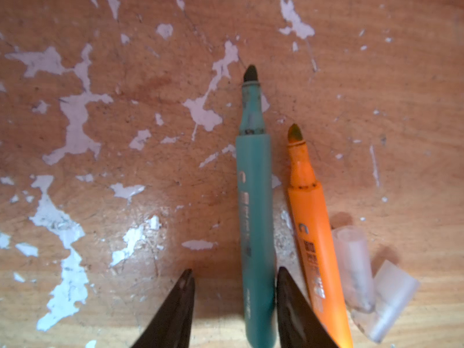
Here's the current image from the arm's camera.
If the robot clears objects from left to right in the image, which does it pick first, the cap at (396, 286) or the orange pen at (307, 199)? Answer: the orange pen
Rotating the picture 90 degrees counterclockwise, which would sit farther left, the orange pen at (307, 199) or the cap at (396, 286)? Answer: the orange pen
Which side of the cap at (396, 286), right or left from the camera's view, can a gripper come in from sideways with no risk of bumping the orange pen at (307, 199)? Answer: right
